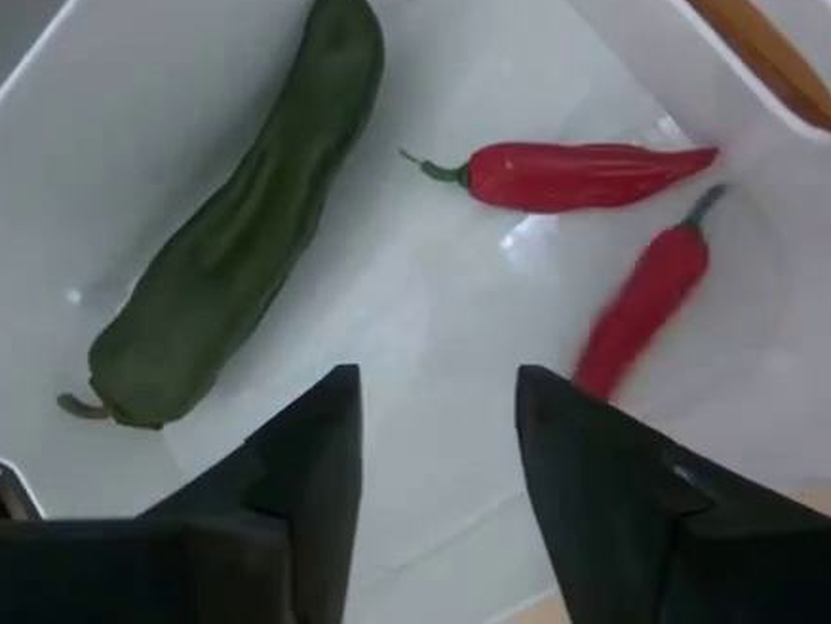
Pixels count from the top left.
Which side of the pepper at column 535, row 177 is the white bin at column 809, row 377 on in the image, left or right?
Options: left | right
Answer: right
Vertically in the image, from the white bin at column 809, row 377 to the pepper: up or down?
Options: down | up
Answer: up
